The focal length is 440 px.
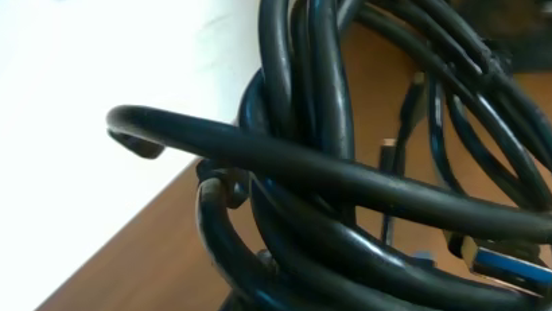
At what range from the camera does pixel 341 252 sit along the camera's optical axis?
73 mm

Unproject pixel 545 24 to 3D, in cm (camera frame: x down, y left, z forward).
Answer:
(-4.9, -10.1, 15.1)

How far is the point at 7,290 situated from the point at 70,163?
0.171m

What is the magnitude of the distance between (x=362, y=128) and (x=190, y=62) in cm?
30.2

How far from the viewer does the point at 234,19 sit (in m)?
0.761

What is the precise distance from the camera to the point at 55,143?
588 mm

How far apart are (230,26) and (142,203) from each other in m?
0.329

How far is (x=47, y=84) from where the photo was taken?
0.560m

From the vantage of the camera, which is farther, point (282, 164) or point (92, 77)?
point (92, 77)

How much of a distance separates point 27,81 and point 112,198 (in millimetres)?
208

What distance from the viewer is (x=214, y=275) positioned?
0.591 meters

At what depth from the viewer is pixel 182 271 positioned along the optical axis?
23.99 inches

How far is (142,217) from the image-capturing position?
0.708m

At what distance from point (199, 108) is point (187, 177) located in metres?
0.117

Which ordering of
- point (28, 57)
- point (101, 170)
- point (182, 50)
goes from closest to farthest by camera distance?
1. point (28, 57)
2. point (101, 170)
3. point (182, 50)

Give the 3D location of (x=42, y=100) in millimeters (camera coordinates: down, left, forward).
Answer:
(-69, 284, 560)

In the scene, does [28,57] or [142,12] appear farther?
[142,12]

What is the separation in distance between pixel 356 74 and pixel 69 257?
1.877ft

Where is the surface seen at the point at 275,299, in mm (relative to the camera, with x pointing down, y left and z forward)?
(23, 0, 74)

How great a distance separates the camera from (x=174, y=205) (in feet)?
2.326

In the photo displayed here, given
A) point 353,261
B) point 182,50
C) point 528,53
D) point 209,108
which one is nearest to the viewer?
point 353,261

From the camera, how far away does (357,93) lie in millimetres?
801

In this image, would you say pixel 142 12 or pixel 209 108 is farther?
pixel 209 108
